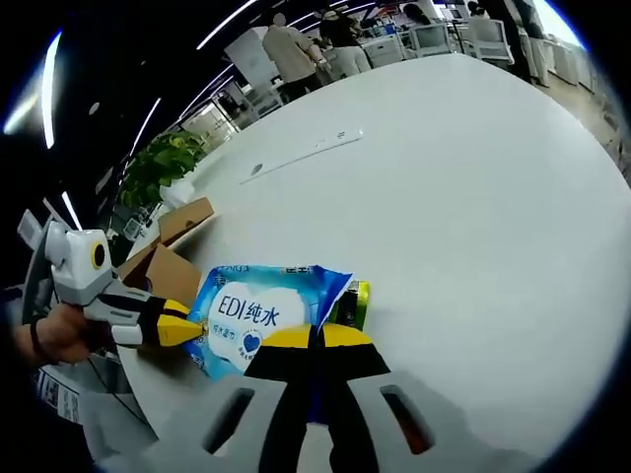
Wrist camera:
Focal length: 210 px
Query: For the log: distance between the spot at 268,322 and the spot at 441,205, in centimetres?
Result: roughly 17.7 cm
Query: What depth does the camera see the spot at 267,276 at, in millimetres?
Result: roughly 162 mm
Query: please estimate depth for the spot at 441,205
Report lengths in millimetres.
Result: roughly 167 mm
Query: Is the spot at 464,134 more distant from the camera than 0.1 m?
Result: yep
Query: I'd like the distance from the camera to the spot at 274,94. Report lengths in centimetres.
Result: roughly 260.7 cm
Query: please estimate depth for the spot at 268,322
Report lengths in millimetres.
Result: roughly 136 mm
